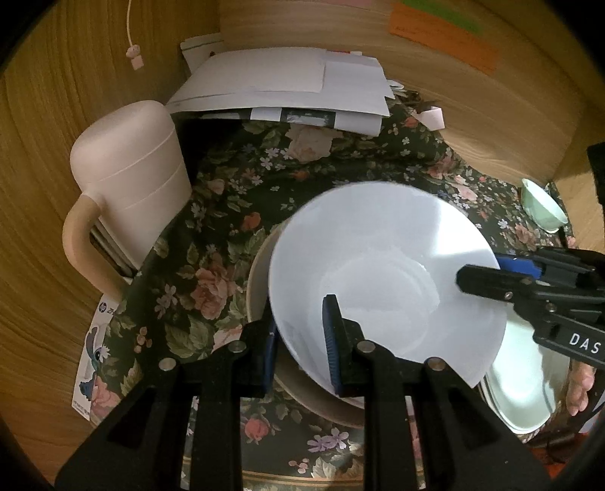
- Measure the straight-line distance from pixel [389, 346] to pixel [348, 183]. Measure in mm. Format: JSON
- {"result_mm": 202}
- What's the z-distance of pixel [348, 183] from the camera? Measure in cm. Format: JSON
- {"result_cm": 27.4}
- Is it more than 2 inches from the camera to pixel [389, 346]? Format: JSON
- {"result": true}
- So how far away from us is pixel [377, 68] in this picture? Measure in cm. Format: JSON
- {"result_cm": 19.0}
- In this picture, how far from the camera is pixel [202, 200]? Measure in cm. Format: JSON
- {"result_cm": 17.8}
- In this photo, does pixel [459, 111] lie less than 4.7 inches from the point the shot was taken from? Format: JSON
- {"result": false}
